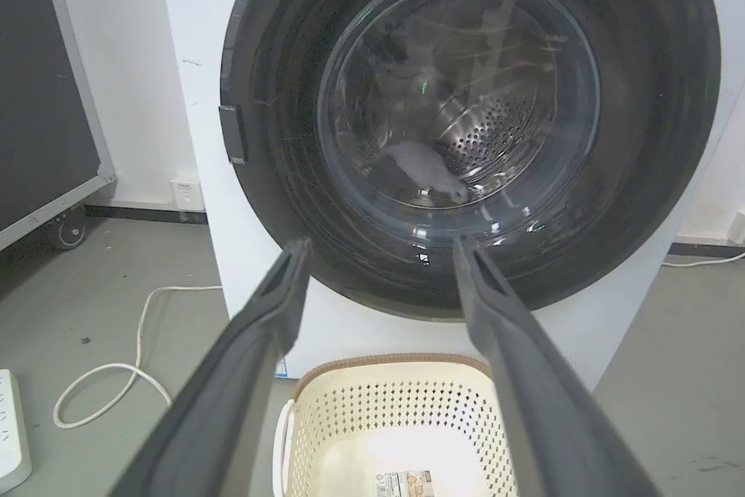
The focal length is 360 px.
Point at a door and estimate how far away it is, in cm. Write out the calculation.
Pixel: (652, 116)
Endpoints: (242, 146), (704, 146)
Size in pixels = 704 − 242 = 462 px
Physical size ≈ 47.0 cm
Depth = focal length × physical size ÷ size in pixels = 360 × 47.0 ÷ 462 = 36.6 cm
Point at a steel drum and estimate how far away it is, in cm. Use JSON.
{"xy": [491, 131], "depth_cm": 43.7}
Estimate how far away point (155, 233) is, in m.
1.08
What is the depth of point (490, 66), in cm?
39.8
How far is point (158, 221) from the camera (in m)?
1.15
